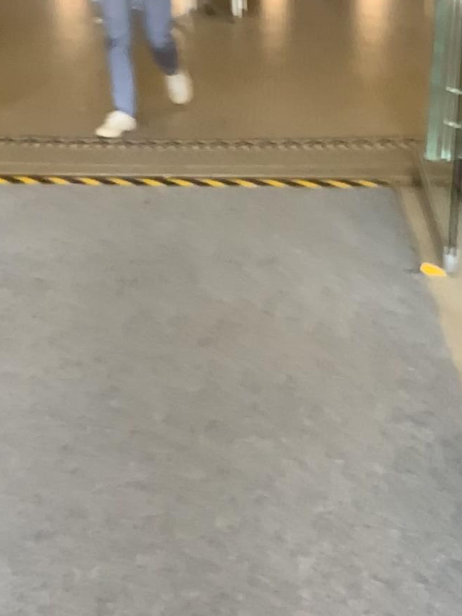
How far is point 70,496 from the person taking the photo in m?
2.77

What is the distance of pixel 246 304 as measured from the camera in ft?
12.7

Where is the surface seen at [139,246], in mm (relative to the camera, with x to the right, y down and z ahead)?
(-350, -238, 4387)

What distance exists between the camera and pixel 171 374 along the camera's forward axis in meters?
3.38

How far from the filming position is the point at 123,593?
7.99 ft

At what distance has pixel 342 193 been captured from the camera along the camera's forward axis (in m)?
4.96

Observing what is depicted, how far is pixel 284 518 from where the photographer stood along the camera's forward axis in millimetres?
2686

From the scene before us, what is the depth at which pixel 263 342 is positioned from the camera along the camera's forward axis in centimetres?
359

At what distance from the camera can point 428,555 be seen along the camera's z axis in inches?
100

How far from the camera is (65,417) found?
10.3 ft
